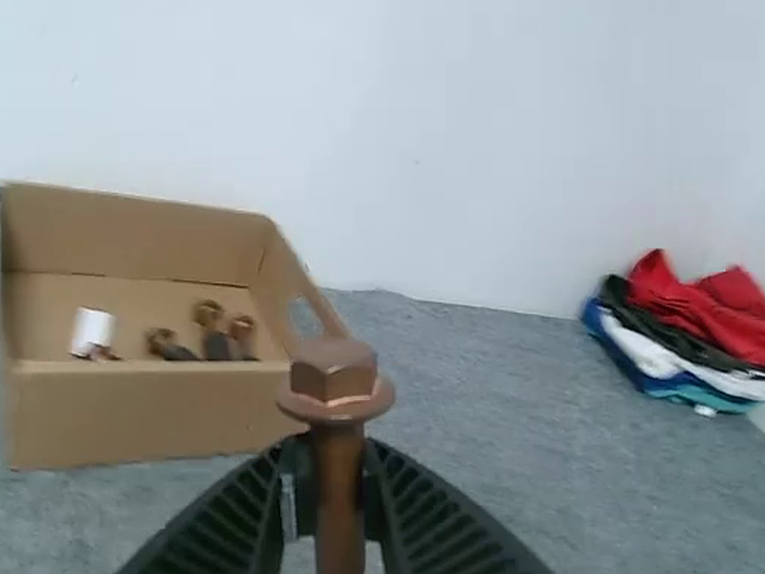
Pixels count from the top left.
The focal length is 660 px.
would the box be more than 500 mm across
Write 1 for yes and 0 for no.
0
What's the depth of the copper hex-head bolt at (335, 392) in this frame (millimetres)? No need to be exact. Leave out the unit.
115
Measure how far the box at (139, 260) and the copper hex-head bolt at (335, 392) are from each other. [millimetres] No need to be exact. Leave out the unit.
406
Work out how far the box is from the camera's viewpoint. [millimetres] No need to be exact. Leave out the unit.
481
